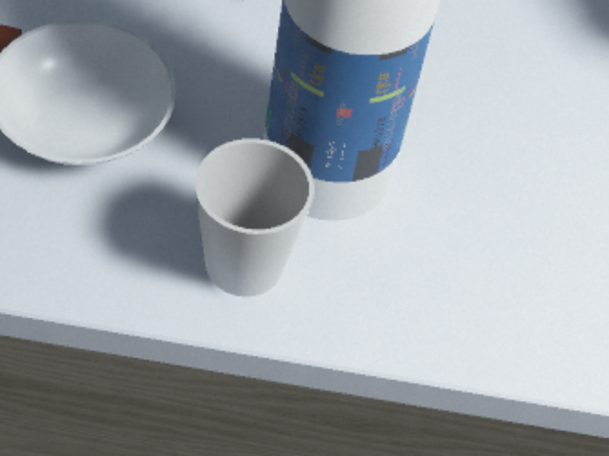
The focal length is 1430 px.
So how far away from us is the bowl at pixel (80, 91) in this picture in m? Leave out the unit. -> 0.956
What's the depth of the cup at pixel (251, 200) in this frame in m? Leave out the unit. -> 0.881
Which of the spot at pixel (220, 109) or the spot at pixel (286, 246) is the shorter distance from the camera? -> spot at pixel (286, 246)
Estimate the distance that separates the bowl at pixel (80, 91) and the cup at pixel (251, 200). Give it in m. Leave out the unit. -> 0.158
